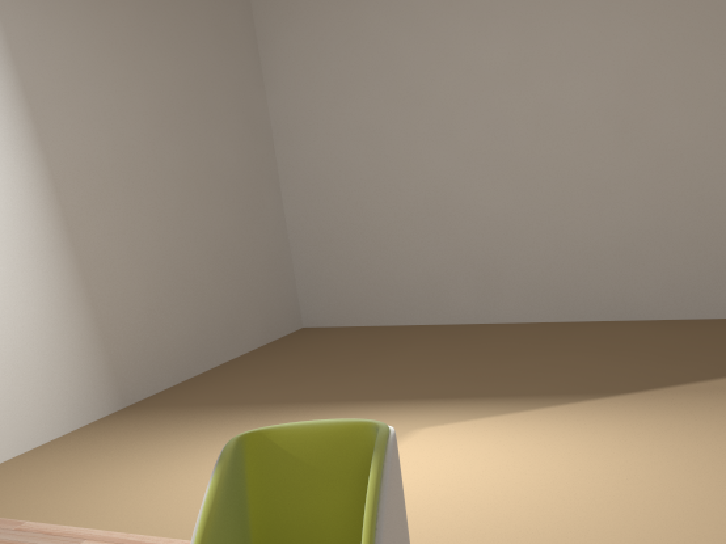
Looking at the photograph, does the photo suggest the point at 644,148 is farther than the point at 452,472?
Yes

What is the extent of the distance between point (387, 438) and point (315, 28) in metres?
5.25

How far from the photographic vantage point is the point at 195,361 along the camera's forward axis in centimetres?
682

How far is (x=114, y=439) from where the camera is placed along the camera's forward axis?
570 centimetres

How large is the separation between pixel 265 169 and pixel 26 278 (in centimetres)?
216

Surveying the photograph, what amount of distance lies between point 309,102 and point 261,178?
58 centimetres

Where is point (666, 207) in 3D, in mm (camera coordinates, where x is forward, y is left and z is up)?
(6372, -1612, 356)

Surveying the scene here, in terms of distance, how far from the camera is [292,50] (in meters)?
7.35

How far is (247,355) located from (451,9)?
7.95 feet

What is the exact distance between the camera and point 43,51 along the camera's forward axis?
5.85 m

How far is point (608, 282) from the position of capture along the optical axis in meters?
6.63

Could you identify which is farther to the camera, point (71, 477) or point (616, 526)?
point (71, 477)

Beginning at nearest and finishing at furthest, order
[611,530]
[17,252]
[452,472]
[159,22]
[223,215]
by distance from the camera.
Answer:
[611,530] < [452,472] < [17,252] < [159,22] < [223,215]

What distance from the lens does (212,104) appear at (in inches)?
277

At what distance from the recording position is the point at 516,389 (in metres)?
5.57

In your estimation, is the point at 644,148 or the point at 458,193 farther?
the point at 458,193

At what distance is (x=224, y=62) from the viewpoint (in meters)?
7.17

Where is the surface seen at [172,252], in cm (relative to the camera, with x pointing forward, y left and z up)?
(668, 110, 11)

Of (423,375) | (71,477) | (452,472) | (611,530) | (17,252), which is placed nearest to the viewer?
(611,530)

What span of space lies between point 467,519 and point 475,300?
121 inches

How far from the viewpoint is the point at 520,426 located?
16.4 feet

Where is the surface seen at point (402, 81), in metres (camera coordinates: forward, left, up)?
(7.00, -0.25, 1.15)

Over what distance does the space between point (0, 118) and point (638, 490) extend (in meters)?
3.42
